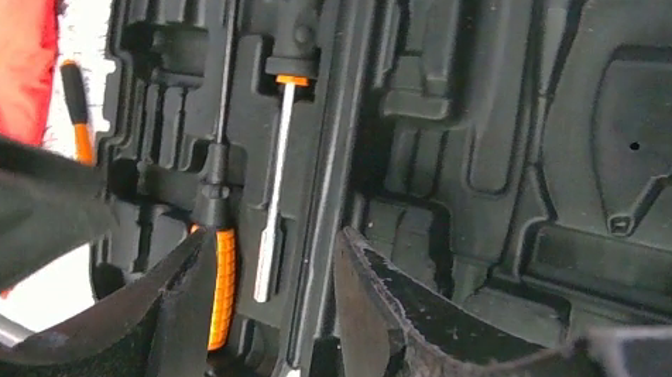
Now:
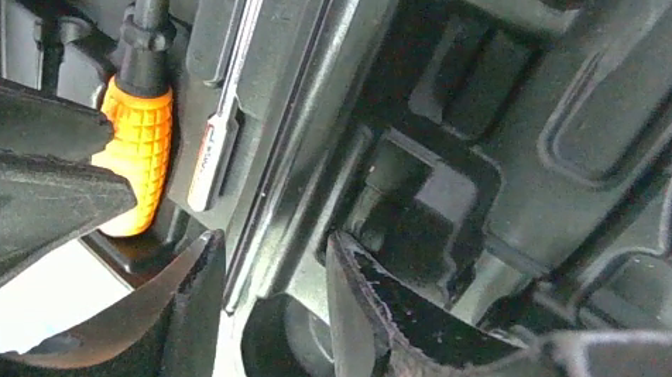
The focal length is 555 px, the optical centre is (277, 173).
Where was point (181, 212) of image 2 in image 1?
[248, 321]
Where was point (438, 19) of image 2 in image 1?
[384, 126]
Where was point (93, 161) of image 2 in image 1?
hidden
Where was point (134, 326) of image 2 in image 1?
on the gripper
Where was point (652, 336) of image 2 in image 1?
on the gripper
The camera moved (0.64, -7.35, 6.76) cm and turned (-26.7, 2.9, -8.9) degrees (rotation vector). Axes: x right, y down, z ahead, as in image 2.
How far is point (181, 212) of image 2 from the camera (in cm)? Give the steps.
Same point in image 1: (248, 321)
Lens distortion: small
With the camera's turn undone = (248, 321) rotated by (26.7, -2.9, 8.9) degrees = (218, 50)
Disparity in y = 50 − 212 = -162 px
Pixels from centre = 50 − 173 = -123 px
Depth = (focal length × move down − pixels from centre × move ahead) ÷ disparity = (555 × (-7.35) − (-123) × 6.76) ÷ (-162) = (-4079.25 − (-831.48)) ÷ (-162) = -3247.77 ÷ (-162) = 20.0 cm
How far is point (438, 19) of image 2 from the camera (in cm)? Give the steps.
Same point in image 1: (384, 126)
Lens distortion: small
With the camera's turn undone = (384, 126) rotated by (26.7, -2.9, 8.9) degrees = (399, -145)
Disparity in y = -145 − 19 = -164 px
Pixels from centre = -145 − 173 = -318 px
Depth = (focal length × move down − pixels from centre × move ahead) ÷ disparity = (555 × (-7.35) − (-318) × 6.76) ÷ (-164) = (-4079.25 − (-2149.68)) ÷ (-164) = -1929.57 ÷ (-164) = 11.8 cm
